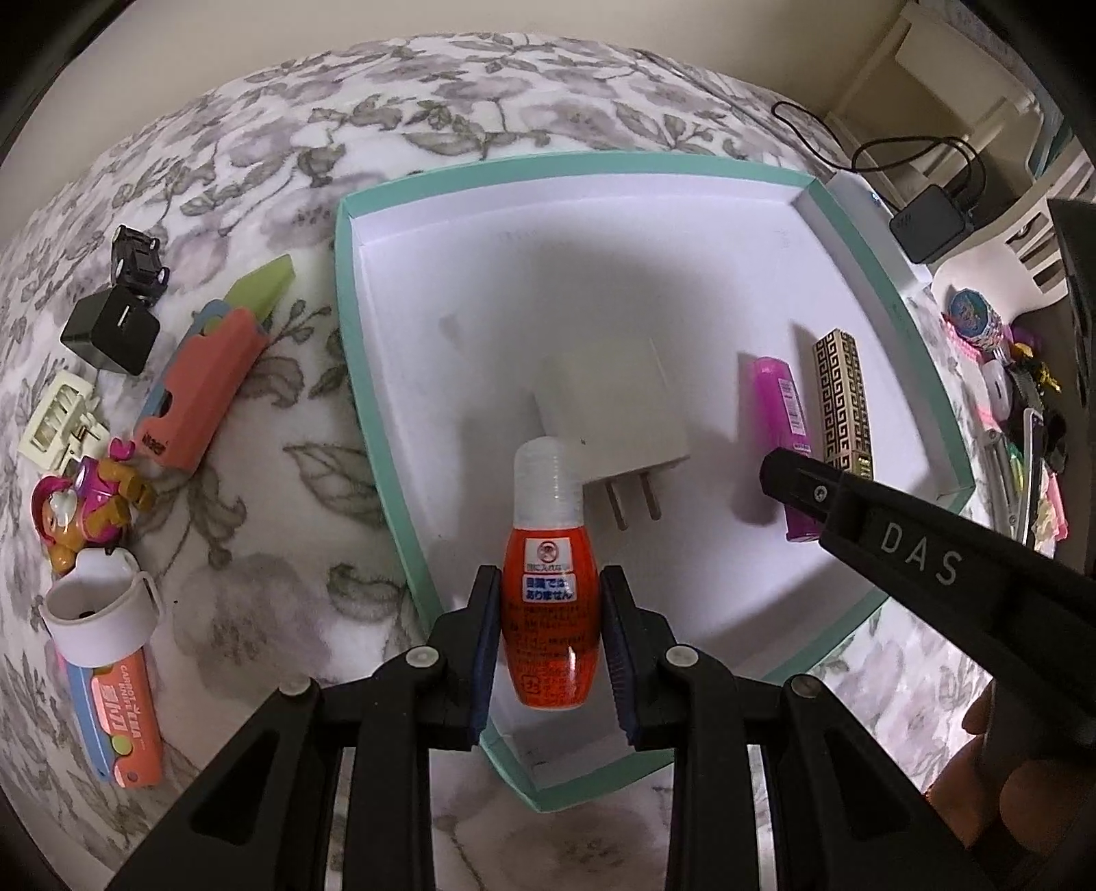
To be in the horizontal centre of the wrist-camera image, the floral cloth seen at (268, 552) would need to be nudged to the right.
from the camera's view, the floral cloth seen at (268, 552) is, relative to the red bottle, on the left.
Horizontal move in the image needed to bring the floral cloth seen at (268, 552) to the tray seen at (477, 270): right.
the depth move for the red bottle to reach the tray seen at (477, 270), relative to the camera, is farther
